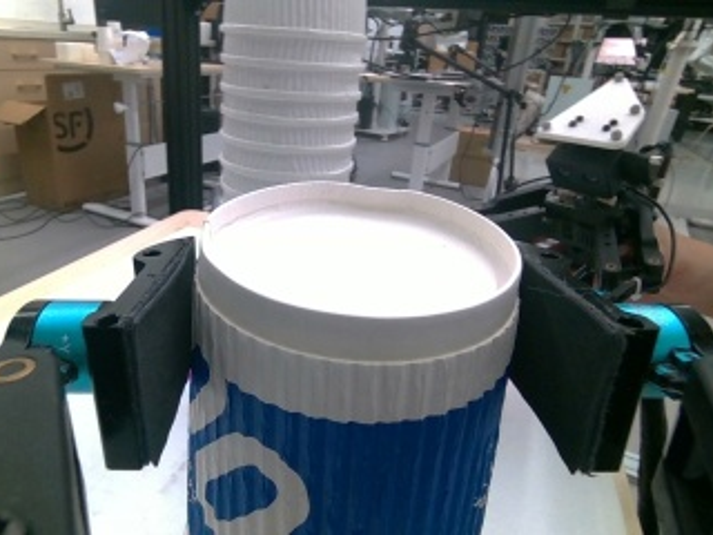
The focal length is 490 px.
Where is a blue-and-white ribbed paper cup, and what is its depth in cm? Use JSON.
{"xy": [357, 277], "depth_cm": 8.6}
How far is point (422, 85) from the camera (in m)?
1.54
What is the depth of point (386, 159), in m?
3.99
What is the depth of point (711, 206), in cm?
343.1
